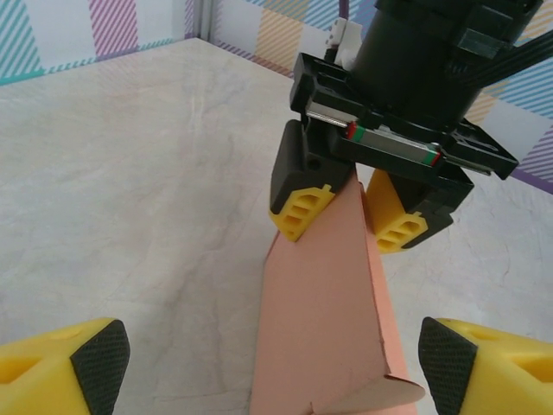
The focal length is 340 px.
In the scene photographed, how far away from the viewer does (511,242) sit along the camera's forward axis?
0.389 metres

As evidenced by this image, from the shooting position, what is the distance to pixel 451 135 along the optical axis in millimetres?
145

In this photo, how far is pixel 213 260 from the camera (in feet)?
0.916

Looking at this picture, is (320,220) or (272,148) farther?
(272,148)

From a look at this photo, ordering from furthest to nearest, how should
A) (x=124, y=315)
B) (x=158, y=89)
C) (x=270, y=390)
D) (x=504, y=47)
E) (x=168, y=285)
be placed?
(x=158, y=89)
(x=168, y=285)
(x=124, y=315)
(x=270, y=390)
(x=504, y=47)

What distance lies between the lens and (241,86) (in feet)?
1.760

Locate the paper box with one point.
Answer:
[320,303]

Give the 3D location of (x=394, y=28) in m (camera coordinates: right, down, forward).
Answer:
(0.048, -0.070, 0.131)

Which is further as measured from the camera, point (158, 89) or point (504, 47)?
point (158, 89)

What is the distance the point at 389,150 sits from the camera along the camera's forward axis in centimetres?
14.3

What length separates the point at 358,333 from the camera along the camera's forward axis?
0.363 feet

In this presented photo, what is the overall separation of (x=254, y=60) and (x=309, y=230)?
1.977 feet

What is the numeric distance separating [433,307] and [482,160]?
0.190 meters

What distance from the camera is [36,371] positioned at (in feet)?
0.208

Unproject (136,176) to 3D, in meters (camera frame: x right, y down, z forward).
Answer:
(-0.133, -0.031, 0.332)

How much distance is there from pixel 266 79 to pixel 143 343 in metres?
0.476

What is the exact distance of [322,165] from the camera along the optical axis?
15.3 centimetres

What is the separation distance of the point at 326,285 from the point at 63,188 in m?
0.266
